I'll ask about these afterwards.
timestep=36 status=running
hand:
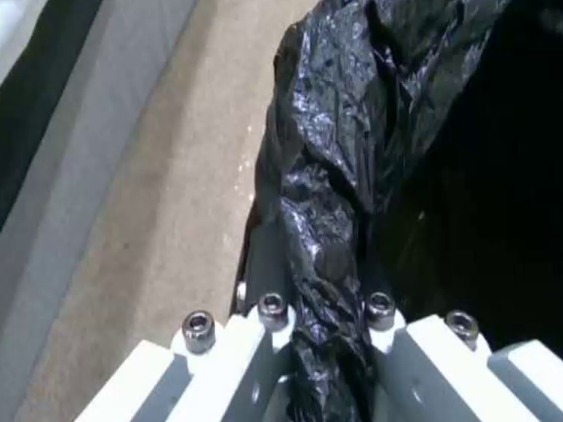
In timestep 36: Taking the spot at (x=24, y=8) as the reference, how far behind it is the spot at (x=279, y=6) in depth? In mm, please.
~449 mm
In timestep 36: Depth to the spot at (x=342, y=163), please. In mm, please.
~104 mm
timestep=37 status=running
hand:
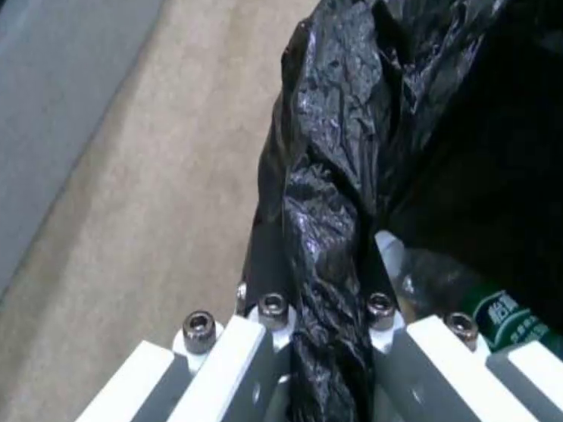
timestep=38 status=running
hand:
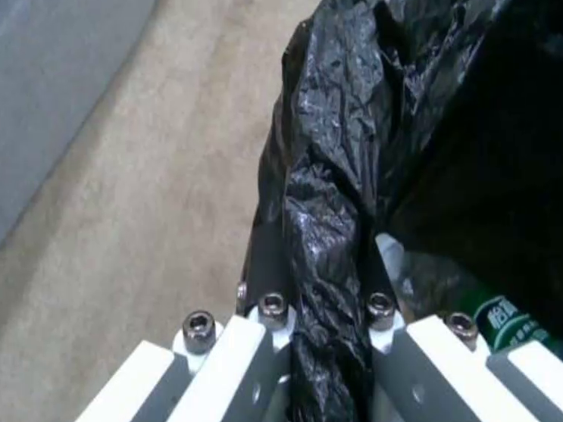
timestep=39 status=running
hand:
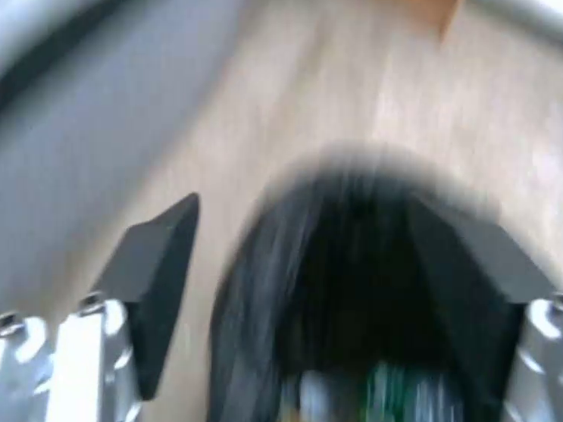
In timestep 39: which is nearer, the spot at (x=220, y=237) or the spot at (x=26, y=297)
the spot at (x=26, y=297)
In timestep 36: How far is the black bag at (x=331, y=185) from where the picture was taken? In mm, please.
~105 mm
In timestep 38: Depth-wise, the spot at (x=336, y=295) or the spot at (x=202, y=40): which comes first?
the spot at (x=336, y=295)
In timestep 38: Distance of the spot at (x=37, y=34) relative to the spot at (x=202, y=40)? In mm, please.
~276 mm
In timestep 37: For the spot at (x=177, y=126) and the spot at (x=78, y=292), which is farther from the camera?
the spot at (x=177, y=126)
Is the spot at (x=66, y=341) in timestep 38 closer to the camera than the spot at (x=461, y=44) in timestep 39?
yes
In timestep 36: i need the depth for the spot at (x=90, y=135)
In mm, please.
~496 mm
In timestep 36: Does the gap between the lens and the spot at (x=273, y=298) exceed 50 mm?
yes
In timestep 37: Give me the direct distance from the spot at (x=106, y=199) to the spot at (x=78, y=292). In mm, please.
~100 mm
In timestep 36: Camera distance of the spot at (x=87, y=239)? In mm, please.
~529 mm
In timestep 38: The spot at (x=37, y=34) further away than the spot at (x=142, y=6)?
no
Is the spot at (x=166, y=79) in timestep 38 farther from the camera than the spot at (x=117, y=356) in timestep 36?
yes
